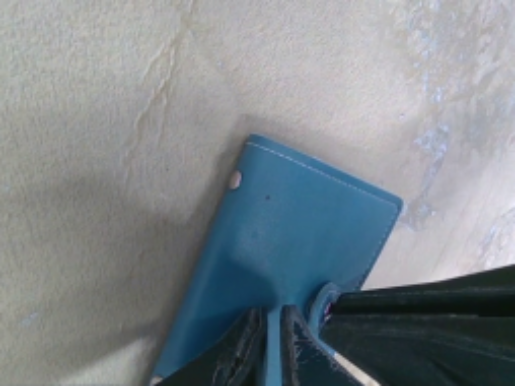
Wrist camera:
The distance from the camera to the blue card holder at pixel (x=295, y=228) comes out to 6 inches.
